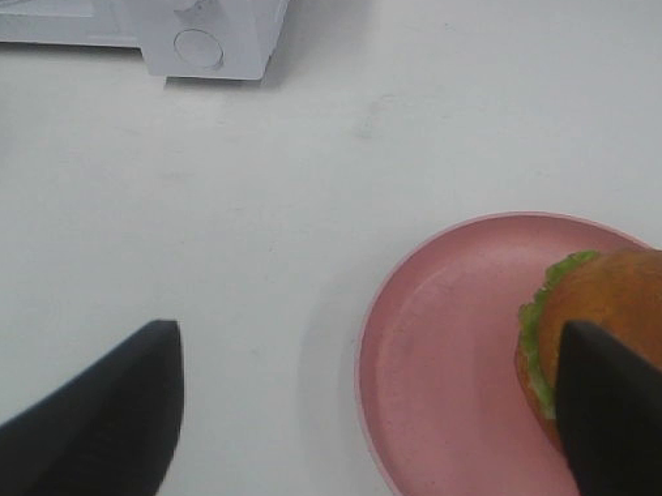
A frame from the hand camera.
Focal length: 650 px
[request] How much approach distance remains between the fingertips and the pink plate at (x=445, y=363)? Reply in plain English.
[reply] Ignoring sideways offset, the pink plate at (x=445, y=363) is ahead of the fingertips along the approach axis by 20.8 cm.
[request] Depth to the burger at (x=660, y=343), please. Reply in plain English.
[reply] From the viewpoint of this photo, the burger at (x=660, y=343) is 27.7 cm away.
[request] teleop check: sideways distance from claw to the pink plate at (x=445, y=363)? Reply in plain English.
[reply] Relative to the jaws, the side-to-side position of the pink plate at (x=445, y=363) is 4.6 cm to the right.
[request] How far do I need to slide sideways to line up with the burger at (x=660, y=343)? Reply in plain English.
[reply] Centering the tool tip on the burger at (x=660, y=343) calls for a sideways translation of 12.4 cm to the right.
